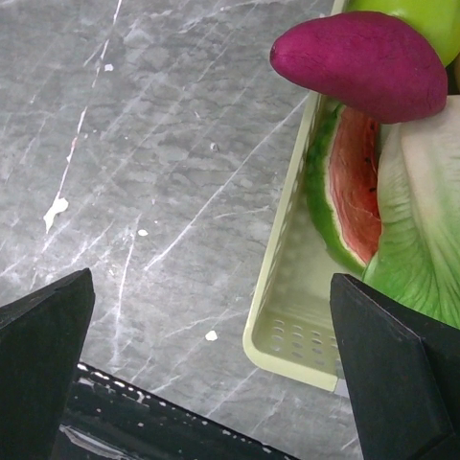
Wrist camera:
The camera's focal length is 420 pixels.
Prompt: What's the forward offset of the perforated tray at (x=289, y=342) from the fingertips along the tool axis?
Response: 1.8 in ahead.

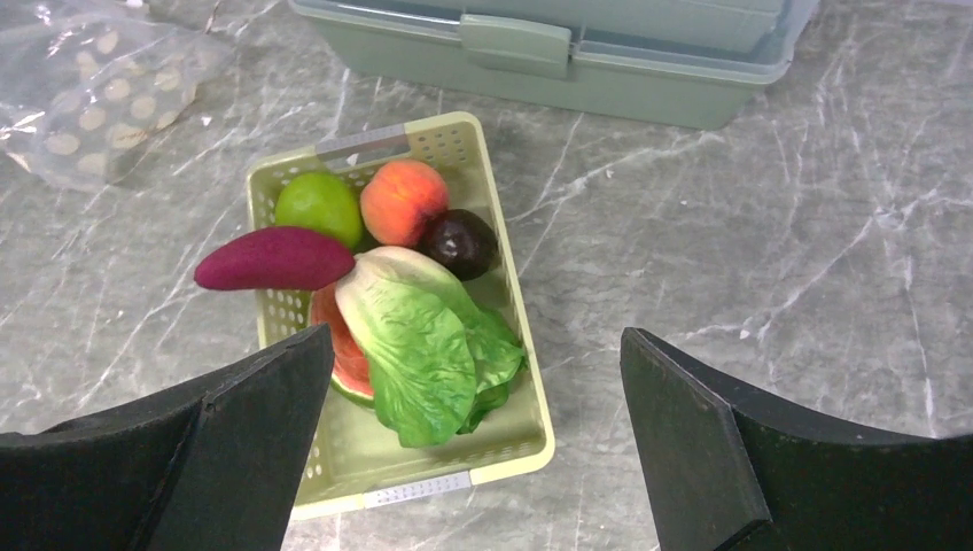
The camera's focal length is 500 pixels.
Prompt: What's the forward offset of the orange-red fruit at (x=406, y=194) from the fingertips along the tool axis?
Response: 9.6 in ahead.

